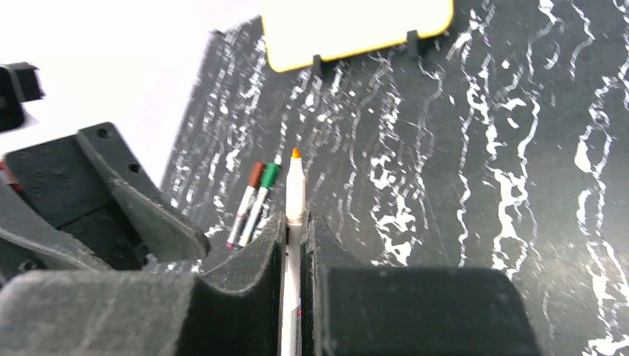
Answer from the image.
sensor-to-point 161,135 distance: 30.5 inches.
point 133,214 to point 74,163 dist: 1.9 inches.
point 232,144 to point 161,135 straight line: 11.1 inches.
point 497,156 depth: 11.8 inches.
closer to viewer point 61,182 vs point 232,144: Point 61,182.
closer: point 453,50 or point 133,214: Point 133,214.
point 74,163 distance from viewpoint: 7.9 inches.
